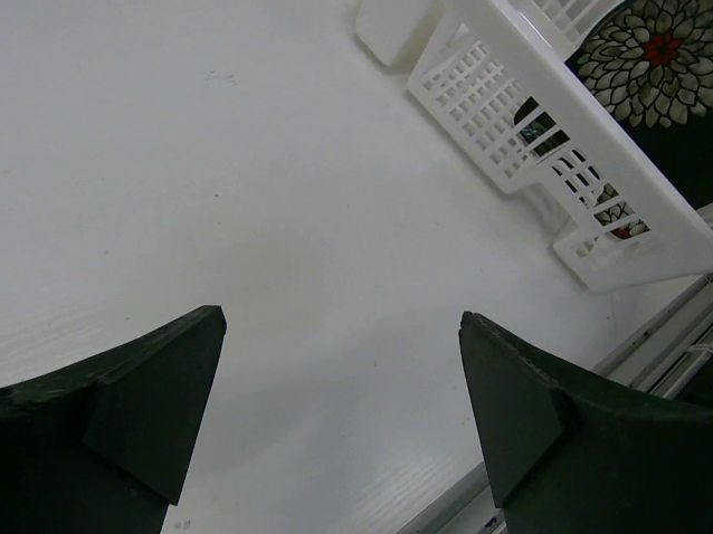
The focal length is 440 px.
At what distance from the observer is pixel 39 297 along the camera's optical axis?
0.265 m

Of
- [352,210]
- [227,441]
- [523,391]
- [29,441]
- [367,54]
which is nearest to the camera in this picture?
[29,441]

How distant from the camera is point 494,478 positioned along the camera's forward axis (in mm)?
112

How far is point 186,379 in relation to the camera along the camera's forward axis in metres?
0.120

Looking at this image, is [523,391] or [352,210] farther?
[352,210]

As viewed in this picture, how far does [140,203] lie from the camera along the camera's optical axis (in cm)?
30.8

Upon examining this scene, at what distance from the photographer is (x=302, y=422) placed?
30.2cm

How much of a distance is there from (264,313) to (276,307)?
1.0cm

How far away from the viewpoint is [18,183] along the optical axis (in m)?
0.281

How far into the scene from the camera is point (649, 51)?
385 millimetres

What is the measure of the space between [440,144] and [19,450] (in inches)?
17.04

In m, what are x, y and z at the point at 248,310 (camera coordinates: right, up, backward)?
(-0.077, -0.031, -0.313)

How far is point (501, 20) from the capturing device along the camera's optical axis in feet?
1.029

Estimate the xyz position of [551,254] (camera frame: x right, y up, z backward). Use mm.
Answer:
(204, 13, -457)

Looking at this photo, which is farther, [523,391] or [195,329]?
[195,329]

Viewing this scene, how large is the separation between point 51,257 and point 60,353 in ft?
0.203

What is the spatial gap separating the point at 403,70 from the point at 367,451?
14.55 inches

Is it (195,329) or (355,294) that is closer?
(195,329)

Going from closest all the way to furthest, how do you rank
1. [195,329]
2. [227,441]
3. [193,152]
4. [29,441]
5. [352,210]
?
[29,441] → [195,329] → [227,441] → [193,152] → [352,210]

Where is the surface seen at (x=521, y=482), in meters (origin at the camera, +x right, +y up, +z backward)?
(0.036, -0.047, -0.094)

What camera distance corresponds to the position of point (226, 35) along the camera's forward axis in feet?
1.265

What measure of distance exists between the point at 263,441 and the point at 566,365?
0.240 meters

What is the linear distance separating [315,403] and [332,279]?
0.095 metres
